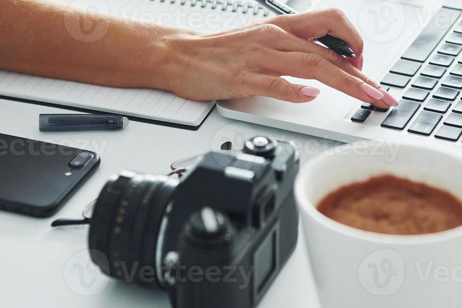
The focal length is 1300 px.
Tell which is farther away: the black pen at 287,10 or the camera lens.
The black pen.
Give an estimate of the overall length of the camera lens. Round it.
6 centimetres.
